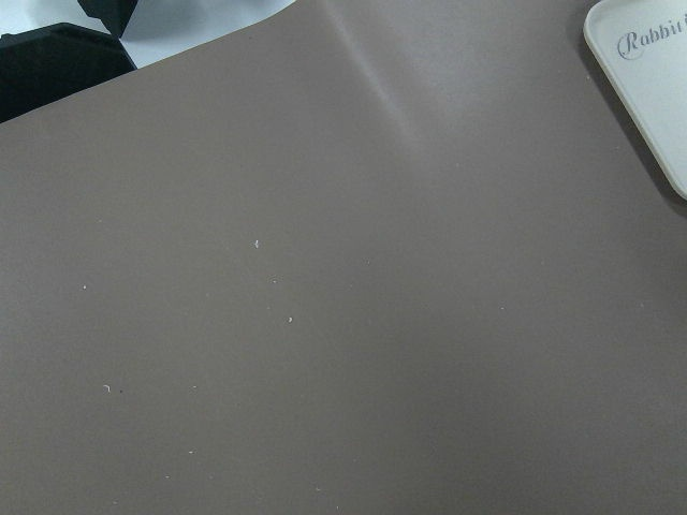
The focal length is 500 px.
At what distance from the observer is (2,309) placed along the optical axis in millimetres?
411

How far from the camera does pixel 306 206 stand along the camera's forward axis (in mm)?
436

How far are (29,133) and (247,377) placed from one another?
0.972ft

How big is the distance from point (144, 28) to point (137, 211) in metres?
0.289

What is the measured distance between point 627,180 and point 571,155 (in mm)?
54

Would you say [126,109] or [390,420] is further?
[126,109]

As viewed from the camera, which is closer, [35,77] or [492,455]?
[492,455]

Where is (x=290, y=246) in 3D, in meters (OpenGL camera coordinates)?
(-0.046, 0.012, -0.427)

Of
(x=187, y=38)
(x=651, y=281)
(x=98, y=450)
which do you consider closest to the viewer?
(x=98, y=450)

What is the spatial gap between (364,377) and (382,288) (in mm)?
75

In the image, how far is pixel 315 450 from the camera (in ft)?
1.278

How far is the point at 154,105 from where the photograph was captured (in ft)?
1.495

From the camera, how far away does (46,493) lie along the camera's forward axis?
0.379 m

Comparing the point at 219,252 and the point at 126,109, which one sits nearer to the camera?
the point at 219,252

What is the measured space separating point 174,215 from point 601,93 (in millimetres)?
405

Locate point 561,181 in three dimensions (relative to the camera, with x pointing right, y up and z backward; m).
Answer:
(0.194, 0.070, -0.444)

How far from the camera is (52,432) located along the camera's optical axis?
390 mm

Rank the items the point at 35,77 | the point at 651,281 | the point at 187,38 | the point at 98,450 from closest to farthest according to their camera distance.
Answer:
the point at 98,450 < the point at 651,281 < the point at 35,77 < the point at 187,38

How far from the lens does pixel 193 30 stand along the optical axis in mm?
593

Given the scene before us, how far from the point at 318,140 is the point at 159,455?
11.55 inches

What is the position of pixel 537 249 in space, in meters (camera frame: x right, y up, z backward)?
(0.166, 0.009, -0.429)

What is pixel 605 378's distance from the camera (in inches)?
15.96

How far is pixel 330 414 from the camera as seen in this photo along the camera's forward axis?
39.6cm
